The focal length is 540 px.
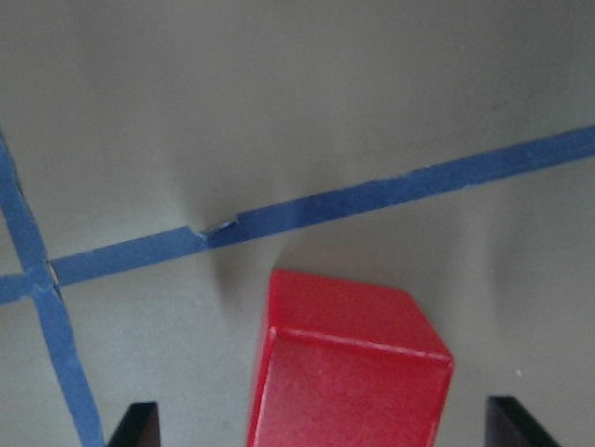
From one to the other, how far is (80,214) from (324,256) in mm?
83

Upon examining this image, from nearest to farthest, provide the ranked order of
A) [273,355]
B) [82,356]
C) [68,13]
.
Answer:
[273,355] → [68,13] → [82,356]

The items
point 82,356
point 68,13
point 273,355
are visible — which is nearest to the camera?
point 273,355

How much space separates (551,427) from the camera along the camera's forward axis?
0.199 metres

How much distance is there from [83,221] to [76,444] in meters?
0.084

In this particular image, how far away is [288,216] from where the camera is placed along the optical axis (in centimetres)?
17.9

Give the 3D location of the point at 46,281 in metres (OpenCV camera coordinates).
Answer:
(-0.086, 0.020, 0.181)

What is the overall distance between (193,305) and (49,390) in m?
0.062

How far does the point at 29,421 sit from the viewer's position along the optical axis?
19.3cm

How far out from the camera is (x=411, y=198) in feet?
0.587

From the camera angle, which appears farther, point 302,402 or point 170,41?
point 170,41

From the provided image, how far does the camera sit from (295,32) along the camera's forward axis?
0.166m

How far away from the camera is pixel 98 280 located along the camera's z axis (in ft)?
0.597

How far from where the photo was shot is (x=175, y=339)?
0.615 ft

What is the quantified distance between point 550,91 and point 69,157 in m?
0.156

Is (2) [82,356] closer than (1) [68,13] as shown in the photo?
No

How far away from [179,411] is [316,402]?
7.4cm

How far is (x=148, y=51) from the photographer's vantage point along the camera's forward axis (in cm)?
16.6

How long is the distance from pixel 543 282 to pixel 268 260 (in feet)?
0.310

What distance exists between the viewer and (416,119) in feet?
0.568

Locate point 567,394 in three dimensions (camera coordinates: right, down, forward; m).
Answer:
(0.097, 0.061, 0.197)

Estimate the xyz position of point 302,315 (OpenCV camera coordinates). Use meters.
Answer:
(0.001, 0.026, 0.149)

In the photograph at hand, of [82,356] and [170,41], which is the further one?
[82,356]
